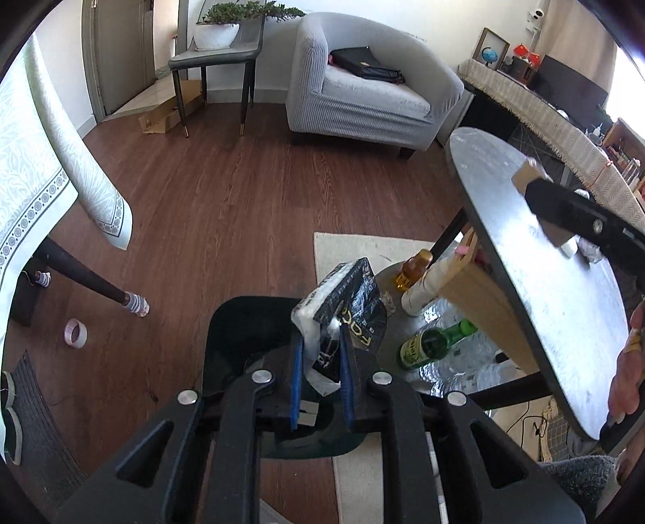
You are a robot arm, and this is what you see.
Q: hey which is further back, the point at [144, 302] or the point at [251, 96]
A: The point at [251, 96]
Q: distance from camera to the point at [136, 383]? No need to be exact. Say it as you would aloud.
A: Forty-five centimetres
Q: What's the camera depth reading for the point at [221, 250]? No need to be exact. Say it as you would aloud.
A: Seventy centimetres
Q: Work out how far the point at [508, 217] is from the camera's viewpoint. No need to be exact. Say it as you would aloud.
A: Sixteen centimetres
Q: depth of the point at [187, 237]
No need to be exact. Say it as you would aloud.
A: Sixty-nine centimetres
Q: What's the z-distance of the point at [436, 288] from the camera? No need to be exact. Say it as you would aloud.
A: Forty-three centimetres
